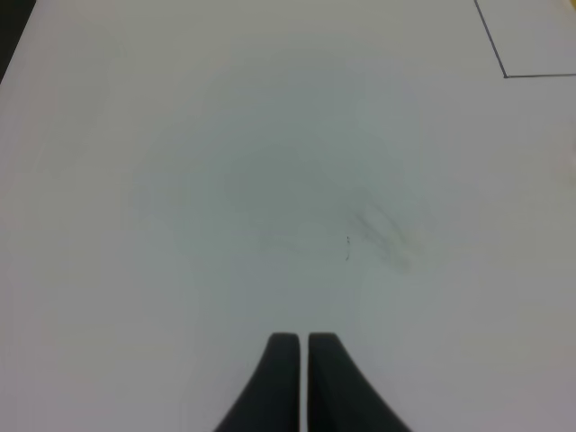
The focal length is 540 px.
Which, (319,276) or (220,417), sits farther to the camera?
(319,276)

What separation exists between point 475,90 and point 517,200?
0.404 ft

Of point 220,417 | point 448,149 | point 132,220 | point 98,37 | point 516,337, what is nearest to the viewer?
point 220,417

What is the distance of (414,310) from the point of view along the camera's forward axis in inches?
15.03

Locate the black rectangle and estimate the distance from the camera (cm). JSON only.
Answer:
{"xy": [504, 54], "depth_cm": 52.8}

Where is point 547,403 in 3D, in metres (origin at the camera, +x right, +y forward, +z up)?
(0.161, 0.348, -0.116)

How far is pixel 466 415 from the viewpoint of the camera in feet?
1.126

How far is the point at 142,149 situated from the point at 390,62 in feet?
0.804

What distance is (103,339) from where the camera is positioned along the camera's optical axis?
36.5cm

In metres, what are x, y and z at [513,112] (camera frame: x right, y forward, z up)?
(0.195, 0.487, 0.094)

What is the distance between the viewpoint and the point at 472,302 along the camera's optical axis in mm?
385

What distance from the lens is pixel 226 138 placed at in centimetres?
46.8

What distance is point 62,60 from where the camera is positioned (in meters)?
0.518

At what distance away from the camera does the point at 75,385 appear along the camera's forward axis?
347 millimetres

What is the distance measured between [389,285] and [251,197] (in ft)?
0.420

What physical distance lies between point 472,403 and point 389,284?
0.094 metres

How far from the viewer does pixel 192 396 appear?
34.5 cm

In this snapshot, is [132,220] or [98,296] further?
[132,220]
